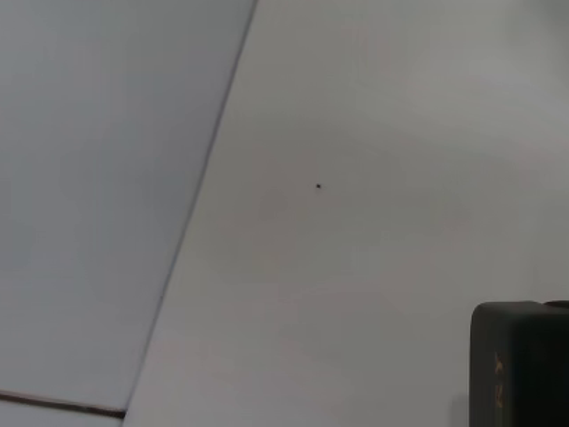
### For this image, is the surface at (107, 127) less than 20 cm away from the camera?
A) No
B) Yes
A)

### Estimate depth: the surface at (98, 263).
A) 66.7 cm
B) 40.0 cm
B)

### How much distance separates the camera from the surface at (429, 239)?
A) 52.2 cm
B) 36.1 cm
B)

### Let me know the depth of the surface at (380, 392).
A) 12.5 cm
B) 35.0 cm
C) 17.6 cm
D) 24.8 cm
B)

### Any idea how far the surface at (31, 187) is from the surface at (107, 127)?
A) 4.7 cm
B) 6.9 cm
A)

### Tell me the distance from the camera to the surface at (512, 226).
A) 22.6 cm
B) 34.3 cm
B)

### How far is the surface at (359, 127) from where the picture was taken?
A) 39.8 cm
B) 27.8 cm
A)

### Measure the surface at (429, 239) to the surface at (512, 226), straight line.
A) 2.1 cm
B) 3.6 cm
B)

